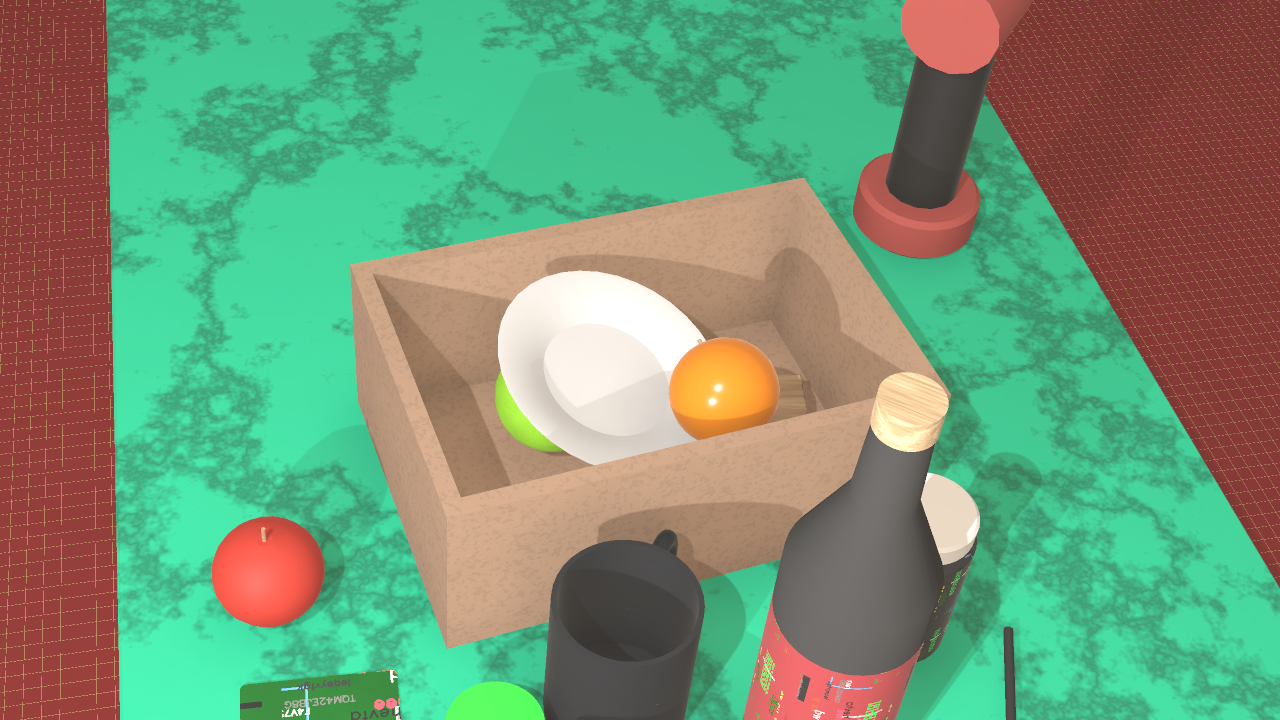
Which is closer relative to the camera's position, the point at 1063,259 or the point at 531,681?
the point at 531,681

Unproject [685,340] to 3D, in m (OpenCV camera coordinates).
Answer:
(0.028, -0.012, 1.018)

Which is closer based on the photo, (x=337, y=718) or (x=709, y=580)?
(x=337, y=718)

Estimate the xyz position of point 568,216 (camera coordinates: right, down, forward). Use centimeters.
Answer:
(-5.2, -10.5, 121.1)

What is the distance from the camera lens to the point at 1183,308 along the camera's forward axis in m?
2.21

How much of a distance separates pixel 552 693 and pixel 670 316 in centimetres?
25.5

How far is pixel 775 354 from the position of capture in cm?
112.6

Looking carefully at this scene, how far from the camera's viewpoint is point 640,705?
85.9cm

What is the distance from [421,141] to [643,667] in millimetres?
557

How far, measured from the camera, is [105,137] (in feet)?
7.46

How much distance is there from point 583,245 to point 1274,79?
1.92 meters

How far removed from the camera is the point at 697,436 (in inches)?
37.39

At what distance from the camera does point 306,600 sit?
3.025 ft

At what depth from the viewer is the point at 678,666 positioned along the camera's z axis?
0.85m

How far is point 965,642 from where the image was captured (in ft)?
3.21

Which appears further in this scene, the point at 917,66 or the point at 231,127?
the point at 231,127

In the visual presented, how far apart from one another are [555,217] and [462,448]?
23.5 centimetres
